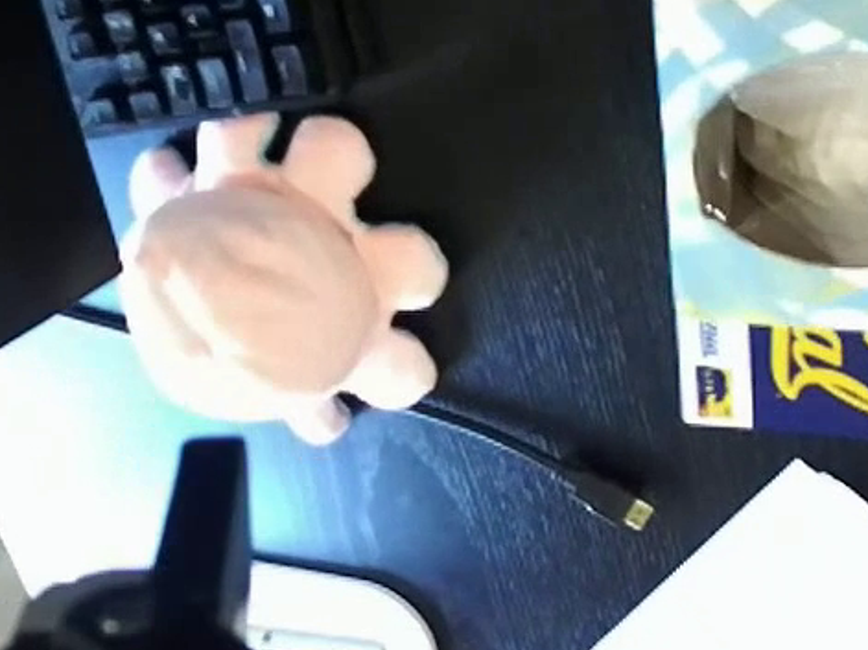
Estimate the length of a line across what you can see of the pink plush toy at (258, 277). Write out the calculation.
Actual span ≈ 14.5 cm
Edge pixels: (124, 272), (443, 285)
Span in pixels = √((443 − 124)² + (285 − 272)²) = 319 px
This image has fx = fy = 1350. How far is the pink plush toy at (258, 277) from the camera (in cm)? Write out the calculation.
Depth = focal length × actual span ÷ span in pixels = 1350 × 14.5 ÷ 319 = 61.4 cm
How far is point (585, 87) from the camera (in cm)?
56.7
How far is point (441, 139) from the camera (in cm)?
60.9
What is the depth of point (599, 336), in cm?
62.1
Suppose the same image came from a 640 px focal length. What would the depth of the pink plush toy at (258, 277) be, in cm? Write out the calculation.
Depth = focal length × actual span ÷ span in pixels = 640 × 14.5 ÷ 319 = 29.1 cm
